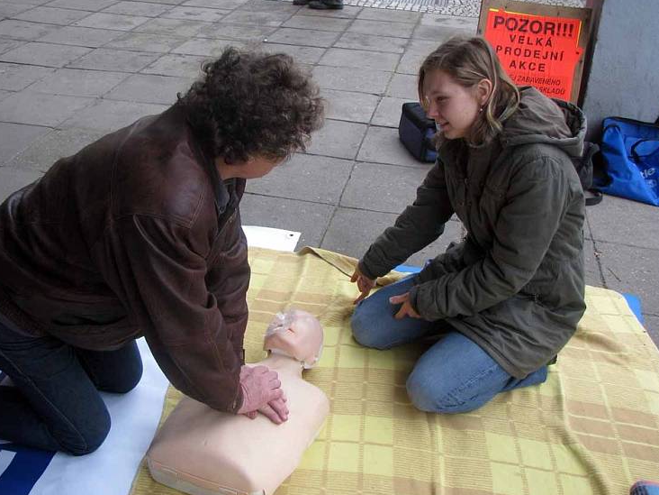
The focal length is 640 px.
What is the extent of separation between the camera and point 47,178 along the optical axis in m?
1.64

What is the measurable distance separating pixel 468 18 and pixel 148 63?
4108 mm

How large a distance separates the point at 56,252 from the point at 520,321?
154 cm

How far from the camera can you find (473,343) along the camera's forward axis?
2.30m

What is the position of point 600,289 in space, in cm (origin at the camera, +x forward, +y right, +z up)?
(306, 129, -20)

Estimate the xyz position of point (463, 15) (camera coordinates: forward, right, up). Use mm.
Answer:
(7984, 1664, 2881)

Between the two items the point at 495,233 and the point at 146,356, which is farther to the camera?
the point at 146,356

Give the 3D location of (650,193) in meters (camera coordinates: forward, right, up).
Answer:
(4.09, 2.04, 0.34)

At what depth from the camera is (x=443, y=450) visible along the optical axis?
220cm

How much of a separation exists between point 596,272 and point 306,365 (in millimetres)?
1788

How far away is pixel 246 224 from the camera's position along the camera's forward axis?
3.60m

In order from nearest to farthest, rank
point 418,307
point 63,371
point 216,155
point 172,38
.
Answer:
1. point 216,155
2. point 63,371
3. point 418,307
4. point 172,38

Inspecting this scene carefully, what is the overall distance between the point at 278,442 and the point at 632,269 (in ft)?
7.63

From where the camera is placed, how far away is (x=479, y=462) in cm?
216

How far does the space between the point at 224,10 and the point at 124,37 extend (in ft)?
5.30

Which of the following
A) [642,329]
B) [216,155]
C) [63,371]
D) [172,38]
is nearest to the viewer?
[216,155]

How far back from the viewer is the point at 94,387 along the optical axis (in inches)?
82.2

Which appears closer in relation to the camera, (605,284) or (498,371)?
(498,371)

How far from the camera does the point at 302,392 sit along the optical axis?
85.7 inches

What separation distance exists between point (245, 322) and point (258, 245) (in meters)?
1.25

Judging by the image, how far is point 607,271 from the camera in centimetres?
337

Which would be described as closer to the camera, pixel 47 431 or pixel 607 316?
pixel 47 431

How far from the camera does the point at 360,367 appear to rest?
2539mm
